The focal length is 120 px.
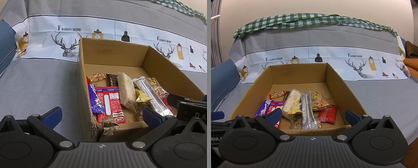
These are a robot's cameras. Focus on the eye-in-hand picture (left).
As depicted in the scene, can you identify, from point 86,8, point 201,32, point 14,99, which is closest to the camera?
point 14,99

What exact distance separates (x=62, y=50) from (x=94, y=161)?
0.606 m

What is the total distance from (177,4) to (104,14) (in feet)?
2.038

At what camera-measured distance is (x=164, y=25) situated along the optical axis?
28.29 inches

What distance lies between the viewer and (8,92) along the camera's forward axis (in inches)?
11.48

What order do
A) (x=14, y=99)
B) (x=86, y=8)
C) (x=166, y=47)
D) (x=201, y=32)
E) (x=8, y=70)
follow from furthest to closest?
(x=201, y=32) → (x=166, y=47) → (x=86, y=8) → (x=8, y=70) → (x=14, y=99)

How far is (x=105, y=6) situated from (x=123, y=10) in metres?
0.113

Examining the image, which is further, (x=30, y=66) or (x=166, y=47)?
(x=166, y=47)

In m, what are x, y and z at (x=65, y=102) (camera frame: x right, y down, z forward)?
(-0.105, 0.052, 0.325)

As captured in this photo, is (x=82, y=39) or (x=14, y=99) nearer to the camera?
(x=14, y=99)

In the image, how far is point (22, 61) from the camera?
0.432 meters

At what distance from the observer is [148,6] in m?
0.645

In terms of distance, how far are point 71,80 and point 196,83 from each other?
0.667 meters

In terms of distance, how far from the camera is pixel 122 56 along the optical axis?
1.538ft

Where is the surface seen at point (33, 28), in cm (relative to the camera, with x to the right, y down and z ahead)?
(-36.7, -28.5, 52.1)

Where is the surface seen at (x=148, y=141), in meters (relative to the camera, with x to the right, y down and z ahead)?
(0.026, 0.034, 0.063)

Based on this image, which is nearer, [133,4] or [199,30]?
[133,4]

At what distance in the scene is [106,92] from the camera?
0.320 metres

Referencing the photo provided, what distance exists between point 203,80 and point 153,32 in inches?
18.28

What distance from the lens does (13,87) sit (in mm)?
312

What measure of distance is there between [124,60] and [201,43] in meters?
1.001

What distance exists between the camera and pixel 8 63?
1.348ft

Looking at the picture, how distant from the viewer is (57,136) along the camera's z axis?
0.068 meters
